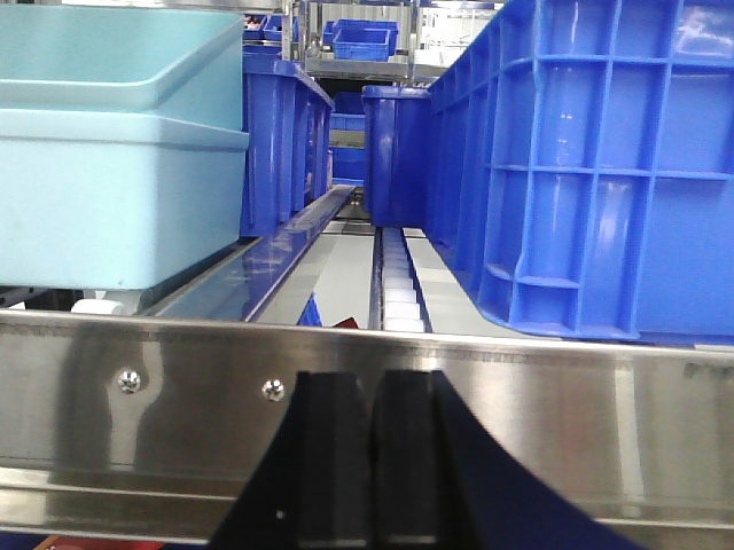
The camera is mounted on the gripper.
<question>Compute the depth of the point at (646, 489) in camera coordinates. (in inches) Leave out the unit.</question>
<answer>9.0</answer>
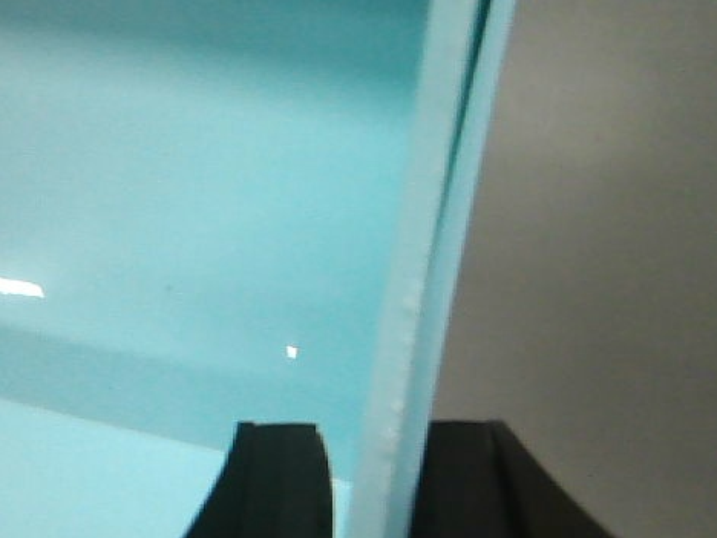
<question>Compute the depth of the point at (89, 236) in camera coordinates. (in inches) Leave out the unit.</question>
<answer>8.6</answer>
